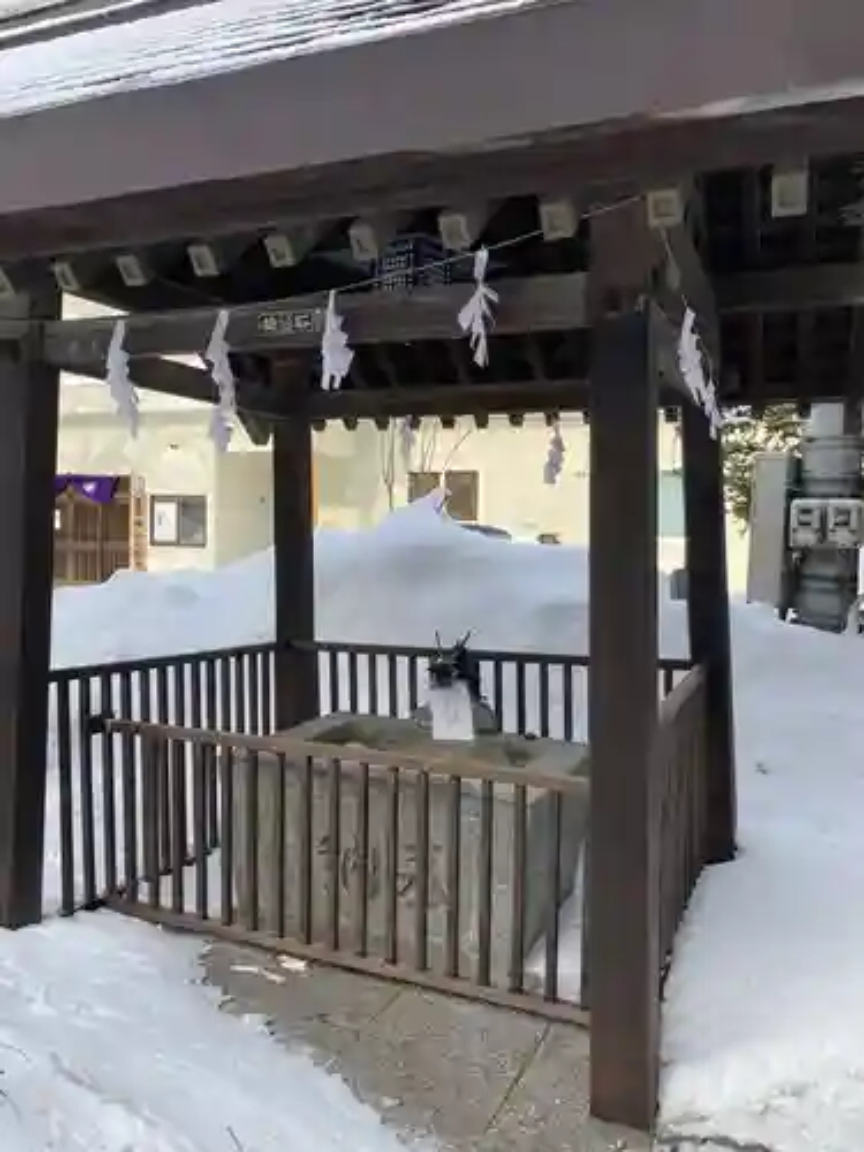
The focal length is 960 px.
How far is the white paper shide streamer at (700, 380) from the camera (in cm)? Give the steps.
Opposite edges: (683, 315), (717, 436)
Physical size ≈ 35.1 cm
Apparent size = √((717 - 683)² + (436 - 315)²) = 126 px
Depth = focal length × physical size / apparent size = 960 × 35.1 / 126 = 267.4 cm
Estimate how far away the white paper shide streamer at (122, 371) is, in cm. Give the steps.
Opposite edges: (116, 321), (136, 435)
Physical size ≈ 36.9 cm
Apparent size = √((136 - 116)² + (435 - 321)²) = 116 px
Depth = focal length × physical size / apparent size = 960 × 36.9 / 116 = 305.4 cm
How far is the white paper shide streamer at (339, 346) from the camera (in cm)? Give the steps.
Opposite edges: (334, 291), (333, 390)
Physical size ≈ 27.9 cm
Apparent size = √((334 - 333)² + (390 - 291)²) = 99 px
Depth = focal length × physical size / apparent size = 960 × 27.9 / 99 = 270.5 cm
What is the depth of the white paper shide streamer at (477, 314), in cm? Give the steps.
Opposite edges: (484, 246), (480, 367)
Physical size ≈ 31.2 cm
Apparent size = √((484 - 480)² + (367 - 246)²) = 121 px
Depth = focal length × physical size / apparent size = 960 × 31.2 / 121 = 247.5 cm
